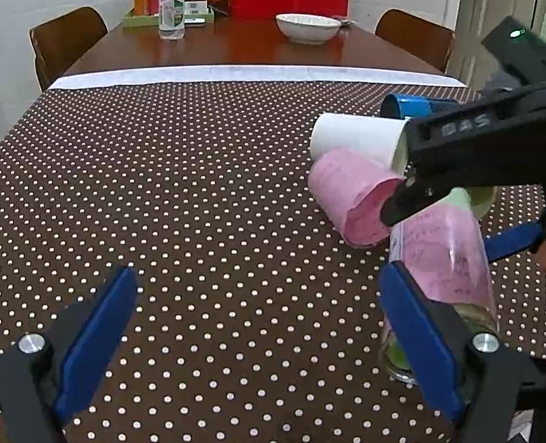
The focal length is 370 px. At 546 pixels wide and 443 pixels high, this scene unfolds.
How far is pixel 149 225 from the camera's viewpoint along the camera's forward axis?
0.934 ft

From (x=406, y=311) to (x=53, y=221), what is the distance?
0.288m

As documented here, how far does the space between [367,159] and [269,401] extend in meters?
0.195

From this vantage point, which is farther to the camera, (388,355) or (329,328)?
(329,328)

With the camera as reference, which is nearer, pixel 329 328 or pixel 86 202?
pixel 329 328

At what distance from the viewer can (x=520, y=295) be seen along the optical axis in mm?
247

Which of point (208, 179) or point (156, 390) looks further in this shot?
point (208, 179)

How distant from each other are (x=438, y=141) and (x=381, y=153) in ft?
0.524

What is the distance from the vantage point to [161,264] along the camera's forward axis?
256 millimetres

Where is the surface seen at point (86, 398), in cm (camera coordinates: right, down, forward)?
(-4.3, 4.4, 7.2)

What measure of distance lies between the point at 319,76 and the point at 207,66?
0.670ft

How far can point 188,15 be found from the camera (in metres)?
0.978

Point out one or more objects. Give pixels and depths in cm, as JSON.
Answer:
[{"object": "white bowl", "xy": [307, 28], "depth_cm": 77.3}, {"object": "brown dotted tablecloth", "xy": [147, 202], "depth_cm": 30.8}]

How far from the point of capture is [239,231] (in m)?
0.291

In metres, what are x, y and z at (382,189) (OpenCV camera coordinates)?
(0.080, -0.022, 0.260)

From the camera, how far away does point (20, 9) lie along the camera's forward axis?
3.243ft

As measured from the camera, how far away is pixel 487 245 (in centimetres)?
23.7

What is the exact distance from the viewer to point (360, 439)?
168 millimetres
